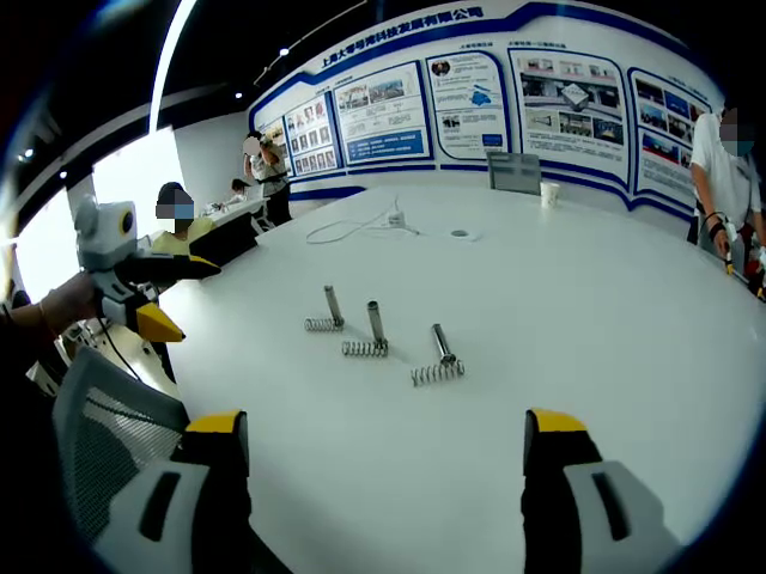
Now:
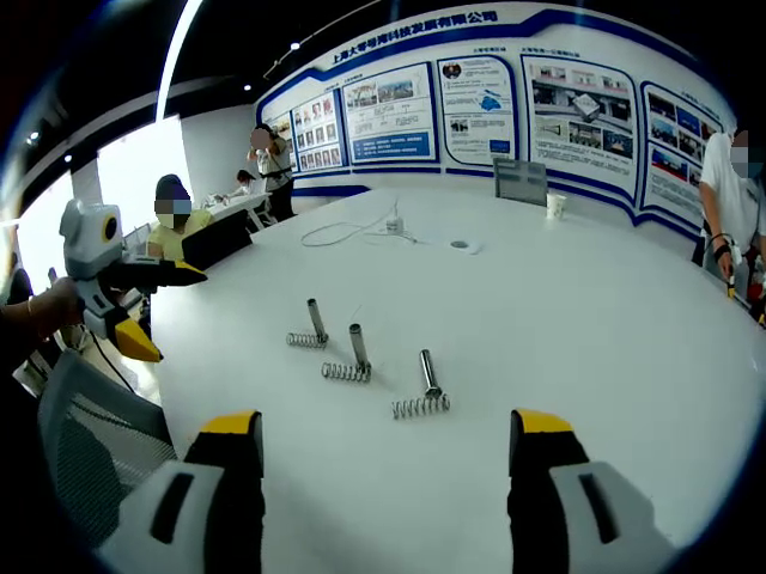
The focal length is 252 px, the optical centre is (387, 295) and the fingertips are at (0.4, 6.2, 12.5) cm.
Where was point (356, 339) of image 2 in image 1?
[373, 315]
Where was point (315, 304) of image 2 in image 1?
[332, 290]
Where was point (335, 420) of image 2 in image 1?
[357, 392]
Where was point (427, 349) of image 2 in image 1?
[438, 324]
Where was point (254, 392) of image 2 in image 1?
[274, 377]
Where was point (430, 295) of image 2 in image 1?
[436, 279]
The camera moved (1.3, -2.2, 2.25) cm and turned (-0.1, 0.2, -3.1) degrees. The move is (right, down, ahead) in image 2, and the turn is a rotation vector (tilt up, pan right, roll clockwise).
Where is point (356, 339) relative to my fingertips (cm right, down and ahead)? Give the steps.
Match in image 1: (373, 315)
Lens distortion: small
With the camera's turn undone = (373, 315) rotated by (0.1, -0.2, 3.1) degrees = (371, 314)
Disparity in y = 314 - 339 = -25 px
Pixels from centre = 314 - 295 = 19 px
Depth = (focal length * move down - pixels from centre * move ahead) / disparity = (252 * (-2.2) - 19 * 2.25) / (-25) = (-554.4 - 42.75) / (-25) = -597.15 / (-25) = 23.9 cm
Right of the camera = (x - centre x) * depth / focal length = (356 - 387) * 23.9 / 252 = -2.9 cm
Down from the camera = (y - centre y) * depth / focal length = (339 - 295) * 23.9 / 252 = 4.2 cm
Offset = (right, down, depth) - fingertips = (-2.9, 4.2, 23.9) - (0.4, 6.2, 12.5) = (-3.3, -2.0, 11.4) cm
Between the fingers? no
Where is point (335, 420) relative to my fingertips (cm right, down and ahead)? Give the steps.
Match in image 1: (357, 392)
Lens distortion: too large to triangulate
Depth by eye: about 21.0 cm
Right of the camera: about -4.8 cm
Down from the camera: about 11.6 cm
Offset = (right, down, depth) - fingertips = (-4.8, 11.6, 21.0) - (0.4, 6.2, 12.5) = (-5.2, 5.4, 8.5) cm
Between the fingers? no
